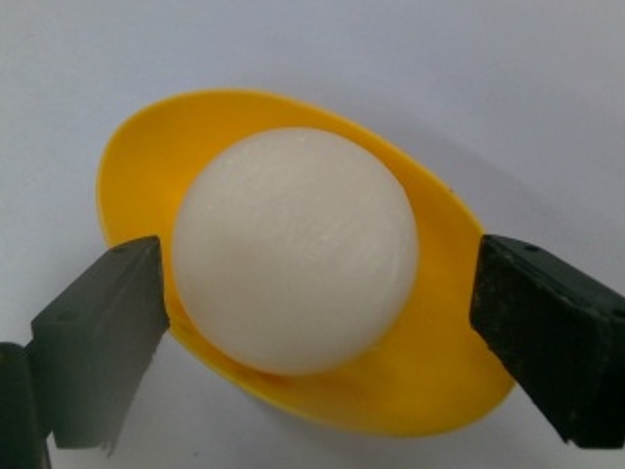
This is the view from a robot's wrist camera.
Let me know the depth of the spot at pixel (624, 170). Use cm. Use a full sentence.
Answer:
The camera is separated from the spot at pixel (624, 170) by 16.4cm.
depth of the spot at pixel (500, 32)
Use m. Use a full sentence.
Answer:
The spot at pixel (500, 32) has a depth from the camera of 0.184m.
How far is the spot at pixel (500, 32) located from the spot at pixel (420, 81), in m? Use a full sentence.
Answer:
A string stretched from the spot at pixel (500, 32) to the spot at pixel (420, 81) would measure 0.039m.
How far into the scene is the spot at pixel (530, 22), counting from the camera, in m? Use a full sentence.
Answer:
The distance from the camera to the spot at pixel (530, 22) is 0.183m.
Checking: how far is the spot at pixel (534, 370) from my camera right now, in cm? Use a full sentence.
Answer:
The z-distance from the camera to the spot at pixel (534, 370) is 7.9cm.
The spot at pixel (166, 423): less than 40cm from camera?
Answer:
Yes
